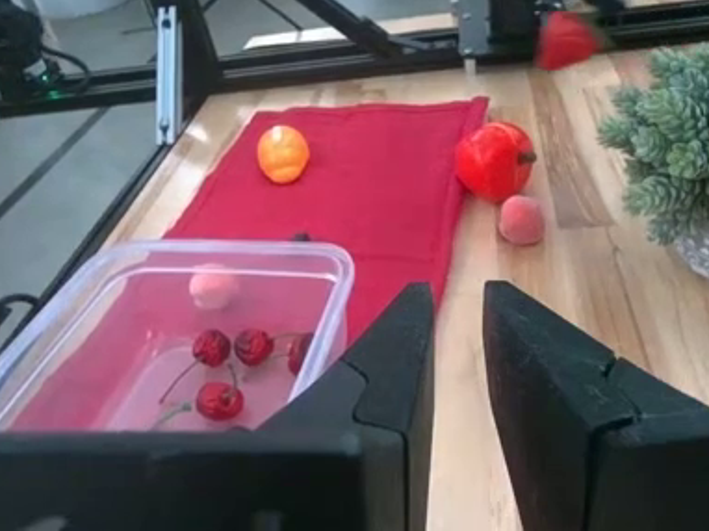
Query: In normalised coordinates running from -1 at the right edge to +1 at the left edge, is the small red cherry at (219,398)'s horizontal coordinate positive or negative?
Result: positive
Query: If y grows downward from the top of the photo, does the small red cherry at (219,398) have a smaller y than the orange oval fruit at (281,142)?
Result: no
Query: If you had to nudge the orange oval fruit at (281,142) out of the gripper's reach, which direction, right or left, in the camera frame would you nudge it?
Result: left
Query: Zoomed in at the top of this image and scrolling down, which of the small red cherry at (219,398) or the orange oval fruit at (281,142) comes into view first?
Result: the orange oval fruit
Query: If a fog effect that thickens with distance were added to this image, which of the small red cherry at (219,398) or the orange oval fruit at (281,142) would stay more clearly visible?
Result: the small red cherry
